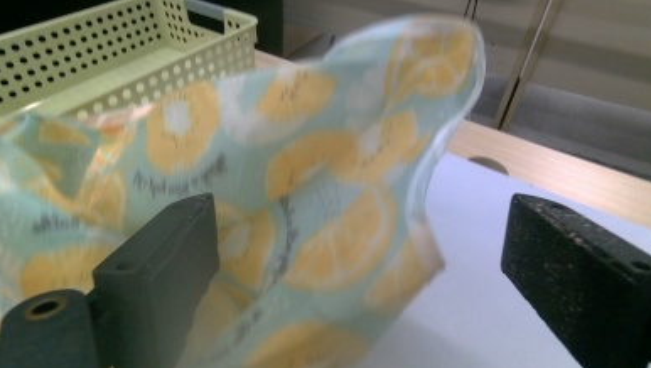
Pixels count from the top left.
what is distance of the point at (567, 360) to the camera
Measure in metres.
0.24
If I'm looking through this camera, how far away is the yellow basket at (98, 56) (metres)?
0.50
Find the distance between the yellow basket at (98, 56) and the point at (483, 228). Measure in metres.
0.53
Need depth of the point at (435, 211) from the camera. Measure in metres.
0.31
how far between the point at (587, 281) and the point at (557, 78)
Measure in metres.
1.51
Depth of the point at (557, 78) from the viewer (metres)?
1.31
